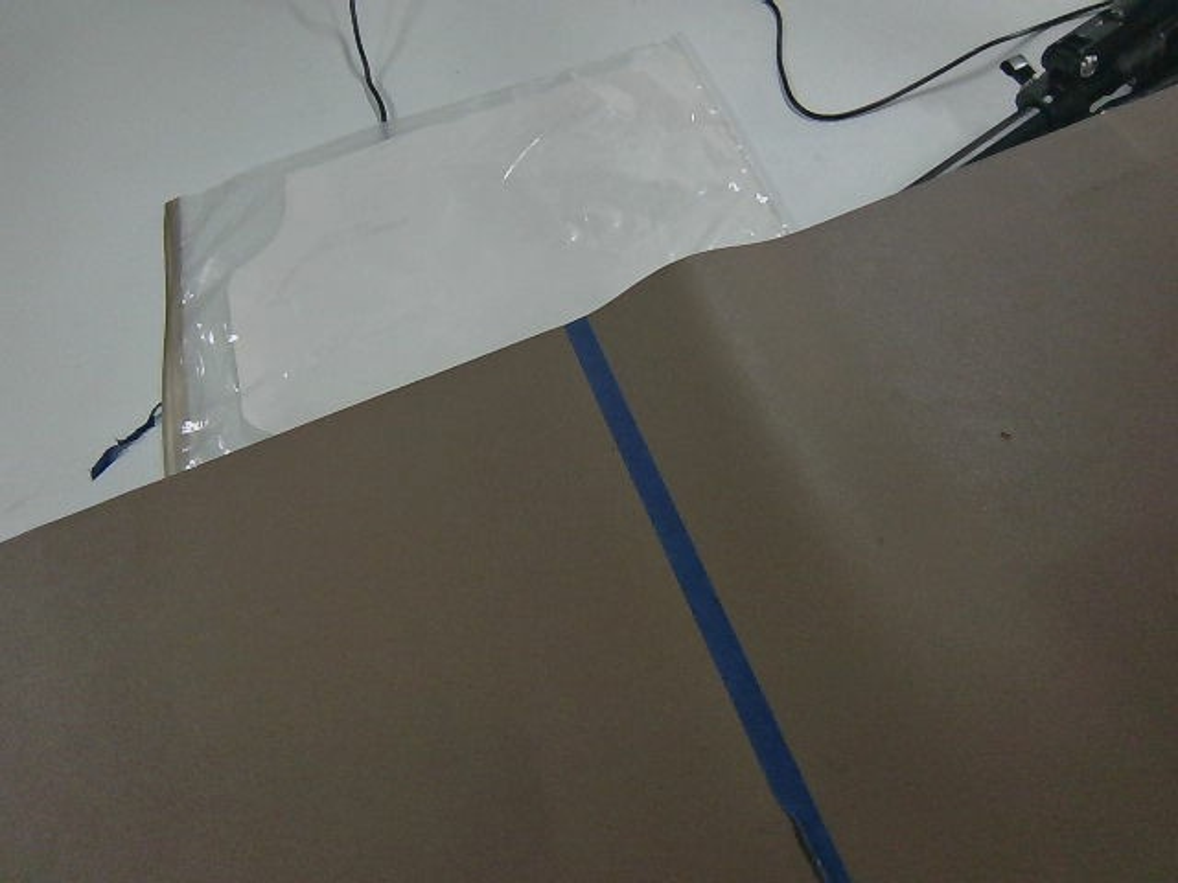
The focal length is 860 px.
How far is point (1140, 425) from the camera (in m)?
0.295
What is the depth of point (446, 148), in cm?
57.0
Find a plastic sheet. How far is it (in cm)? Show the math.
Location: (378, 258)
Edges: (166, 340), (731, 123)
Size in the image = √((731 − 166)² + (340 − 123)²) = 605 px
Physical size ≈ 37.7 cm
Depth = focal length × physical size / size in the image = 860 × 37.7 / 605 = 53.6 cm
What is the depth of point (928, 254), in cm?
34.3
